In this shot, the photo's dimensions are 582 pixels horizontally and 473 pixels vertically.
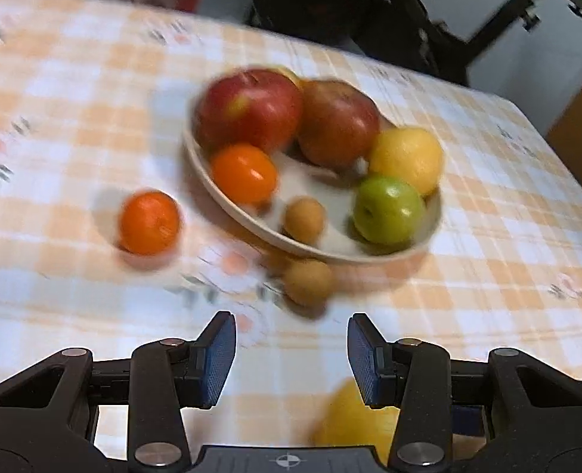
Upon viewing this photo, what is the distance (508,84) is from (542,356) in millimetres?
1305

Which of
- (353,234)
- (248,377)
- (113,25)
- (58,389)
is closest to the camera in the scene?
(58,389)

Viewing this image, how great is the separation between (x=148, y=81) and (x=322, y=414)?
11.30 inches

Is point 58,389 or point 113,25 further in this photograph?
point 113,25

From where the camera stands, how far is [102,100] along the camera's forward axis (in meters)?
0.307

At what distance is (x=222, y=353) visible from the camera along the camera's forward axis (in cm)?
11.9

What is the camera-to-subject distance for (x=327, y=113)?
0.296m

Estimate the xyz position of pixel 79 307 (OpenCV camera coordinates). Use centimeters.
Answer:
(-10.6, 3.6, 20.3)

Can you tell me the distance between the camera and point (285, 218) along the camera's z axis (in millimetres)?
271

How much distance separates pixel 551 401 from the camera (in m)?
0.073

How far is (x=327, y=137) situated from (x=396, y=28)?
43.00 inches

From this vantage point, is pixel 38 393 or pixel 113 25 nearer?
pixel 38 393

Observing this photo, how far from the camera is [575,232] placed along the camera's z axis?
43.4 cm

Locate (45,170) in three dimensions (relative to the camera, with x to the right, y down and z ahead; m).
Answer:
(-0.154, -0.040, 0.247)

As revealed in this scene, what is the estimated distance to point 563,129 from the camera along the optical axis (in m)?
0.796

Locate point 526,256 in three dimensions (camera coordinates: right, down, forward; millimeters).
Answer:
(213, 20, 365)

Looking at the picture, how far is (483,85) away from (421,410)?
154.6cm

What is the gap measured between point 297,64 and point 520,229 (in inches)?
11.21

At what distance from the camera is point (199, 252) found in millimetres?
253

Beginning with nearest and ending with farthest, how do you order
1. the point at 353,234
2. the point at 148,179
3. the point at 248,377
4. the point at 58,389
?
the point at 58,389 → the point at 248,377 → the point at 148,179 → the point at 353,234

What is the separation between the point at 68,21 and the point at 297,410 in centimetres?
40.4

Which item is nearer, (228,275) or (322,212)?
(228,275)

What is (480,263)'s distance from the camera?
0.335 metres
